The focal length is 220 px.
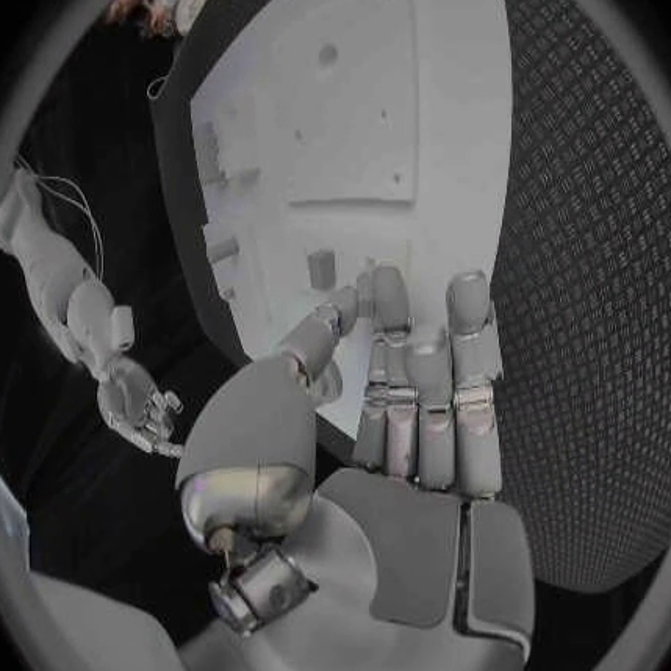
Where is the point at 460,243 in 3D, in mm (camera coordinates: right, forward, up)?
(74, 111, 45)

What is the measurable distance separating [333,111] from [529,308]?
6.27 inches

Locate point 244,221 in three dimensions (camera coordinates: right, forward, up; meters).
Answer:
(-0.103, 0.221, 0.104)

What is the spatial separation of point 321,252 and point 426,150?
90mm

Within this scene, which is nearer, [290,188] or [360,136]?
[360,136]

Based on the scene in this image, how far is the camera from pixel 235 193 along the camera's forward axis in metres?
0.226

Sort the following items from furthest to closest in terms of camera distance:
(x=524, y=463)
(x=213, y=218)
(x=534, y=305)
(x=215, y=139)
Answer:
(x=213, y=218) > (x=215, y=139) > (x=524, y=463) > (x=534, y=305)

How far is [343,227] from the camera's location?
14.9cm

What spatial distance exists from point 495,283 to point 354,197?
0.100 meters

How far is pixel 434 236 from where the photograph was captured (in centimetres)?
12.0

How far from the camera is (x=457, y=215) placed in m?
0.105

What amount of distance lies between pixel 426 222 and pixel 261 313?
22.7cm

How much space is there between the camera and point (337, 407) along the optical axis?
285mm

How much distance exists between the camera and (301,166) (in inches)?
5.83

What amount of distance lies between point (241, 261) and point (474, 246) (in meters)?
0.253

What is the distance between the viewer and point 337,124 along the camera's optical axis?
0.385ft

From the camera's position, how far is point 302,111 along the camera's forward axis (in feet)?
0.418

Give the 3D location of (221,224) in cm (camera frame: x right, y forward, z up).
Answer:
(-15.5, 25.6, 12.1)

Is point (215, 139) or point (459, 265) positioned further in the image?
point (215, 139)

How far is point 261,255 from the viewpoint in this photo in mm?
239

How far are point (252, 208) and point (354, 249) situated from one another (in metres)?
0.141

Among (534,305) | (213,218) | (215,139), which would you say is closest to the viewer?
(534,305)

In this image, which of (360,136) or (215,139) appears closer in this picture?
(360,136)
